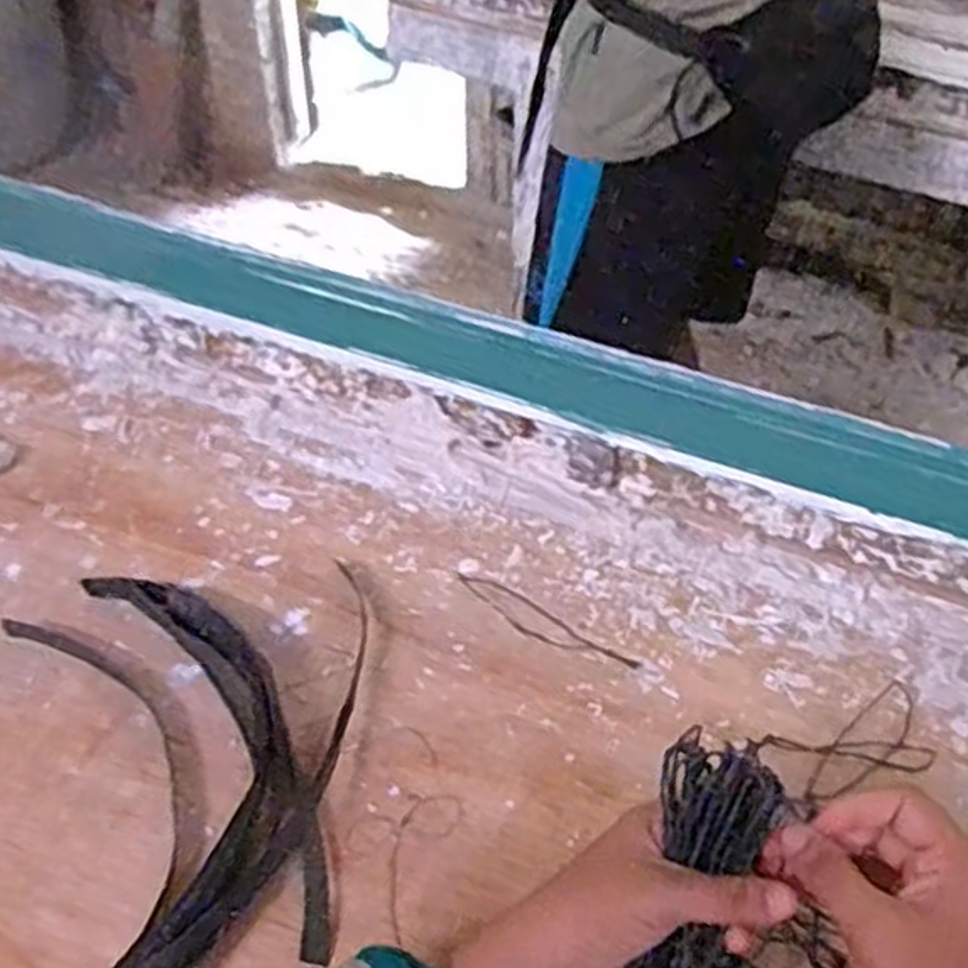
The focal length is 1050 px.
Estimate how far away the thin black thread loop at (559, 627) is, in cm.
62.9
